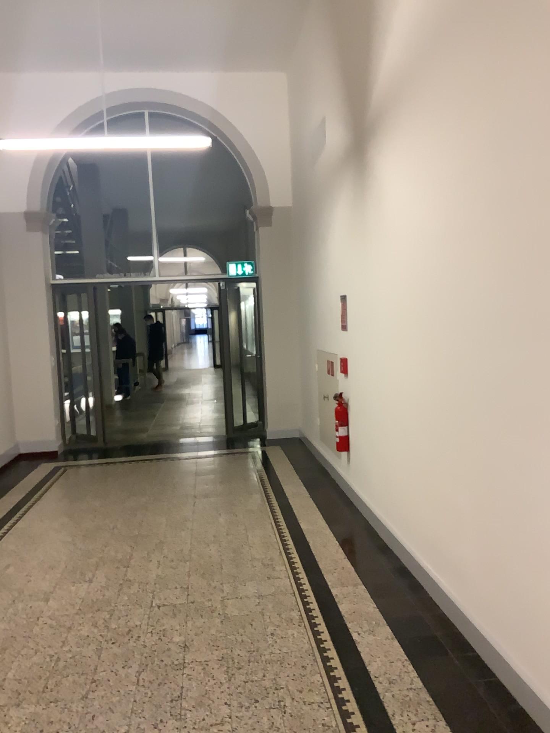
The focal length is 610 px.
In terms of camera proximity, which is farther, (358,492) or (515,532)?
(358,492)

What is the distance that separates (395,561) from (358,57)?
343 cm

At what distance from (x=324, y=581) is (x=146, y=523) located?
169 centimetres

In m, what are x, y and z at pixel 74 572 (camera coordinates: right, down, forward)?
(-1.25, 1.34, 3.85)

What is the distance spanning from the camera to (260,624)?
3.11 m

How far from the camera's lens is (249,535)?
4.38m

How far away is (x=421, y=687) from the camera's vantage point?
255 centimetres

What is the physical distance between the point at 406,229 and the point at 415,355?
2.37 feet

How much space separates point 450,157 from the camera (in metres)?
2.84

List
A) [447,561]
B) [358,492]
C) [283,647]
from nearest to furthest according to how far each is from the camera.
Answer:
[283,647] < [447,561] < [358,492]

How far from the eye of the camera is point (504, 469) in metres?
2.49

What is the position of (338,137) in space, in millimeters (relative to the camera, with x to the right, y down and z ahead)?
(513, -1767, 4902)

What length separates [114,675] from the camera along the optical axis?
8.95 feet

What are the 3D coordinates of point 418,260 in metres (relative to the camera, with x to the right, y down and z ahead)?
(0.79, -0.54, 3.37)

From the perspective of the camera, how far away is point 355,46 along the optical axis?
4.38 m

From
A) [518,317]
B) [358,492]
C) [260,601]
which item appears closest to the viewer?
[518,317]

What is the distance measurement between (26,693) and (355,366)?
309 centimetres

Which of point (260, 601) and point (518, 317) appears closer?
point (518, 317)

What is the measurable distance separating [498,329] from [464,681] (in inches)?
57.8

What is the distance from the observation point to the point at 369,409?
4.52 meters

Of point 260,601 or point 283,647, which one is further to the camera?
point 260,601

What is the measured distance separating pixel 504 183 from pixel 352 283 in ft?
7.92

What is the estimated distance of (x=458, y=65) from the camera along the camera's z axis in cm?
271
